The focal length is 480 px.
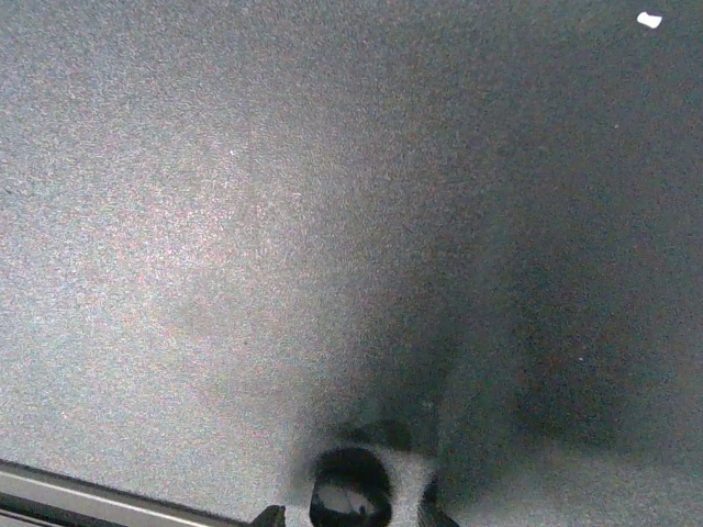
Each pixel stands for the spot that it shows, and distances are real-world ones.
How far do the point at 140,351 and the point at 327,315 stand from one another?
4.5cm

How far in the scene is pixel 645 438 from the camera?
9.2 centimetres

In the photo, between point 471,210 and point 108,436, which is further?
point 108,436

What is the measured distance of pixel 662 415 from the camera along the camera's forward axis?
3.50 inches

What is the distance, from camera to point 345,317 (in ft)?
0.30

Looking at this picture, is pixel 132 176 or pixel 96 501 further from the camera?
pixel 96 501

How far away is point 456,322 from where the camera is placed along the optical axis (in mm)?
89

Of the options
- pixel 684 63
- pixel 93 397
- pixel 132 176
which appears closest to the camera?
pixel 684 63

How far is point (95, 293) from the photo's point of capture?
0.331 ft

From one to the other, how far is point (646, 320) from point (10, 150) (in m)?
0.12

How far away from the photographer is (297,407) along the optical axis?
0.338ft

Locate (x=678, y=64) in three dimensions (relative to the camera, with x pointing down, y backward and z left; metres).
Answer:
(-0.028, -0.068, -0.046)

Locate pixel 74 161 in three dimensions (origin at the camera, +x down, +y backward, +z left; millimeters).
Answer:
(-20, -90, 54)

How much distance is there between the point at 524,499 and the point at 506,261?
0.181 ft

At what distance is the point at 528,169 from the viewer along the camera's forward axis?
0.08 m

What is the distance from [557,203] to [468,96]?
2.3 cm

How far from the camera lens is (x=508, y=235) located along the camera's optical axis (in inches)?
3.20

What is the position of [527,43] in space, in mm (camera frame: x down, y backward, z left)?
(-32, -70, -26)

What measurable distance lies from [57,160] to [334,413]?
2.98 inches

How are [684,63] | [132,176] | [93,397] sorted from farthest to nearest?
[93,397]
[132,176]
[684,63]

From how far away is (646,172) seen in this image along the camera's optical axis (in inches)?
2.92

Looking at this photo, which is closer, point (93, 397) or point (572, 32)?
point (572, 32)

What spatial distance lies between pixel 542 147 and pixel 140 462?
0.12m
